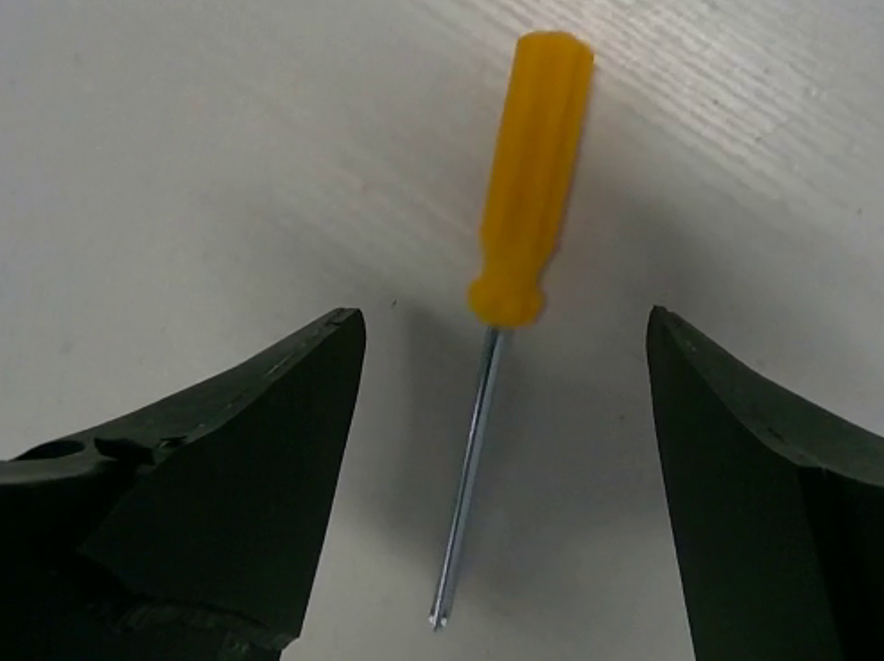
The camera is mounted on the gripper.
| the orange-yellow screwdriver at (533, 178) forward distance from tips along the approach axis | 3.0 cm |
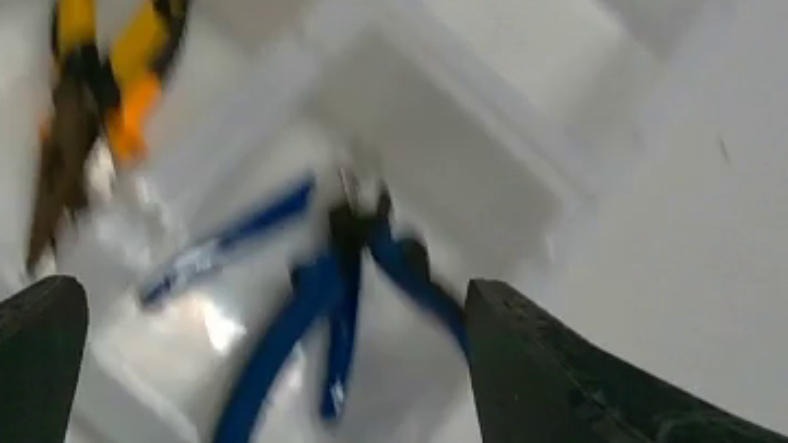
| the tray at (538, 1) forward distance from tips along the approach axis | 27.8 cm |
